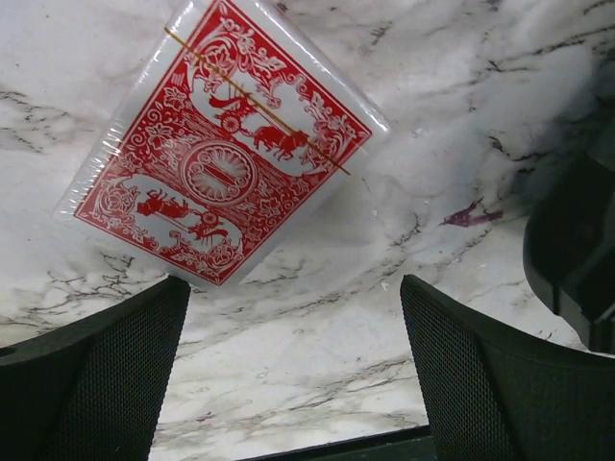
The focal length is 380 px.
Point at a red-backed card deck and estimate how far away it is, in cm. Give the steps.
Location: (235, 132)
Edge pixels: (138, 81), (288, 232)
Apparent size = sqrt((288 - 138)^2 + (232 - 81)^2) = 213 px
True size: about 6.4 cm
Depth = focal length * true size / apparent size = 380 * 6.4 / 213 = 11.4 cm
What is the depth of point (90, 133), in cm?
12.0
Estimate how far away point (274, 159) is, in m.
0.114
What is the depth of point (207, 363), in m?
0.206
